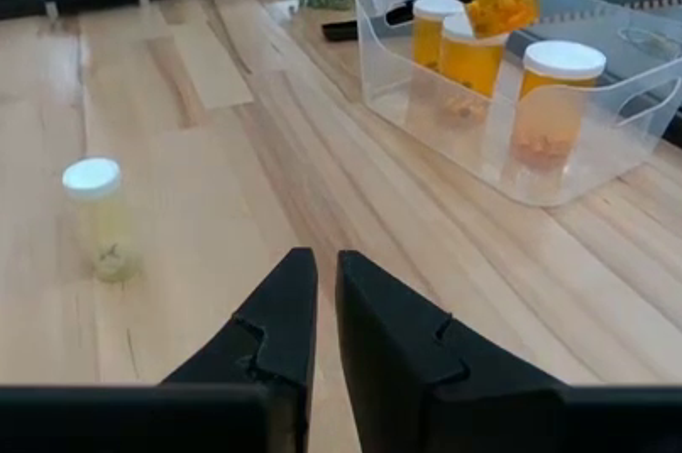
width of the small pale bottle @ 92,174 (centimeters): 2.5
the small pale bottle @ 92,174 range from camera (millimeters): 267
